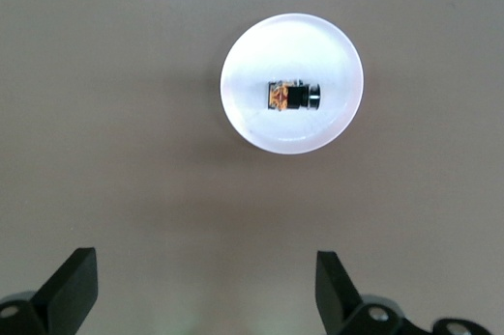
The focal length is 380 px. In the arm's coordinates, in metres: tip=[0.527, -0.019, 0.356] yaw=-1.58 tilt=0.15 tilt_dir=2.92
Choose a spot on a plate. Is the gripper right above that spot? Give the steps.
Plate: at (288, 47)
Where the gripper would land: (231, 102)
Offset right in the picture ≈ 0.074 m
Offset up in the picture ≈ 0.070 m
Picture right, in the arm's axes = (cos(yaw), sin(yaw)) = (cos(-1.58), sin(-1.58)) = (-0.009, -1.000)
Picture up, in the arm's axes = (-sin(yaw), cos(yaw)) = (1.000, -0.009)
Move = offset right × picture right + offset up × picture up = 0.074 × (-0.009, -1.000) + 0.070 × (1.000, -0.009) = (0.069, -0.075) m
Target = tip + move = (0.527, -0.019) + (0.069, -0.075) = (0.596, -0.094) m
Distance to move = √(0.069² + (-0.075)²) = 0.102 m
Lined up (within 0.02 m)? 0.102 ≥ 0.02, so no
